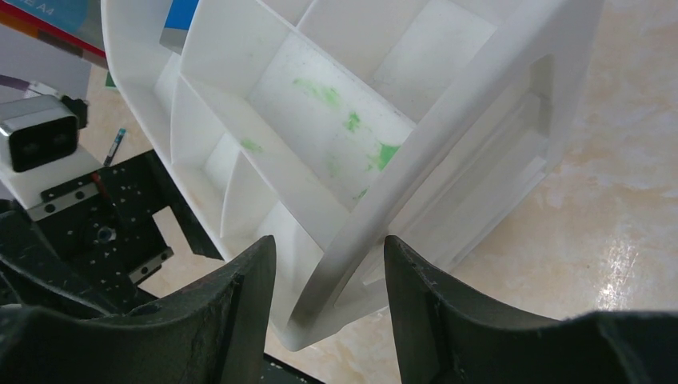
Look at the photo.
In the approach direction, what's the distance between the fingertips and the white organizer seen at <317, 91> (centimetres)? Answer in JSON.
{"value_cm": 8.8}
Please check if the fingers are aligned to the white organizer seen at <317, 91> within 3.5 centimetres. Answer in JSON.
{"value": true}
